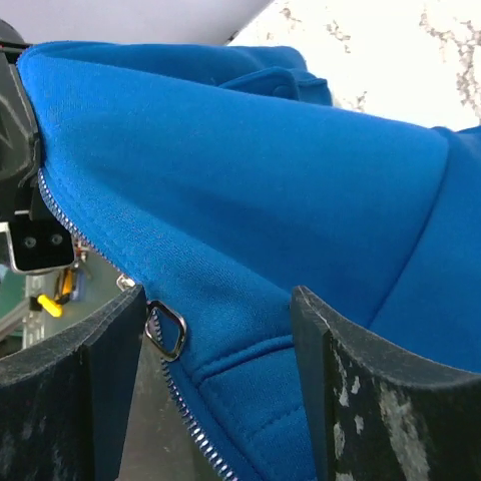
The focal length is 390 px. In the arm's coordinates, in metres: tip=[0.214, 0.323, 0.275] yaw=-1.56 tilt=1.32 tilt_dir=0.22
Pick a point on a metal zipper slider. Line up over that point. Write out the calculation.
Metal zipper slider: at (157, 310)
Spot straight below the gripper: (218, 294)
Offset right in the image ~ -0.006 m
Offset up in the image ~ -0.009 m
Image right, in the arm's axes = (cos(yaw), sin(yaw)) = (cos(-1.56), sin(-1.56)) = (0.011, -1.000)
Image up, in the arm's axes = (-sin(yaw), cos(yaw)) = (1.000, 0.011)
Move = offset right * image right + offset up * image up = -0.006 * (0.011, -1.000) + (-0.009) * (1.000, 0.011) = (-0.009, 0.006) m
Goal = tip + move = (0.214, 0.323) + (-0.009, 0.006) = (0.205, 0.329) m
Distance to move = sqrt((-0.009)**2 + 0.006**2) = 0.011 m
Lined up before moving (within 0.02 m)? 0.011 < 0.02, so yes
